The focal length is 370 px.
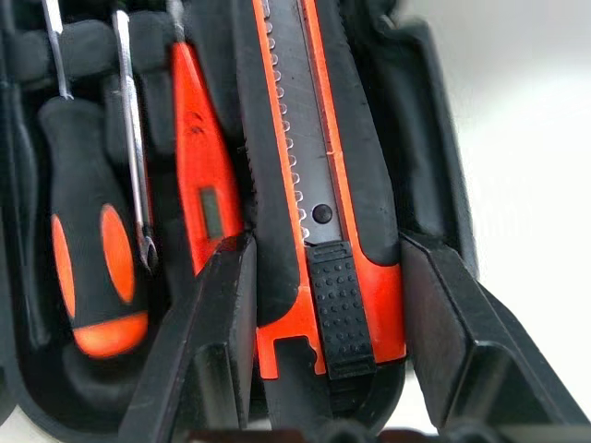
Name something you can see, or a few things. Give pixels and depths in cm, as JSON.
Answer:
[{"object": "orange-and-black utility knife", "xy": [314, 175], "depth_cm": 10.2}, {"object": "thin screwdriver", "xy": [129, 139], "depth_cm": 12.0}, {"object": "orange tester screwdriver", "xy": [199, 175], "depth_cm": 11.1}]

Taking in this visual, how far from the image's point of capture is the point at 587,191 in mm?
135

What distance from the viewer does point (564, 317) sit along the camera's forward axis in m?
0.128

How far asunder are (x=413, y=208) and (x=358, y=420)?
0.191ft

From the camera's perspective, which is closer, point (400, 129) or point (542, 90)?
point (400, 129)

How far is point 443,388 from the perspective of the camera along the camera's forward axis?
0.068 metres

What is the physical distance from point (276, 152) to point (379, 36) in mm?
50

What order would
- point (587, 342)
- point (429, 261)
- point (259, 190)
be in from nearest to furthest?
point (429, 261)
point (259, 190)
point (587, 342)

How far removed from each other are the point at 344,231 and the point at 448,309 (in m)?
0.038

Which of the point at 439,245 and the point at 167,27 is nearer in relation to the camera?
the point at 439,245

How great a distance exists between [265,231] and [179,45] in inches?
2.79

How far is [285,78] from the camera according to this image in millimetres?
108

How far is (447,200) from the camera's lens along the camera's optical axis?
104 millimetres

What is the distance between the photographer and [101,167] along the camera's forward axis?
0.117 m

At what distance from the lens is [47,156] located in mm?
120

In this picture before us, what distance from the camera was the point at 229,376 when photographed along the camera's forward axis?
2.46 inches

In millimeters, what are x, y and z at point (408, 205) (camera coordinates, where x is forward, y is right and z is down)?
(106, 33, -5)

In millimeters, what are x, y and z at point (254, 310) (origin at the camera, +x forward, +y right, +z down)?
(92, -10, 22)
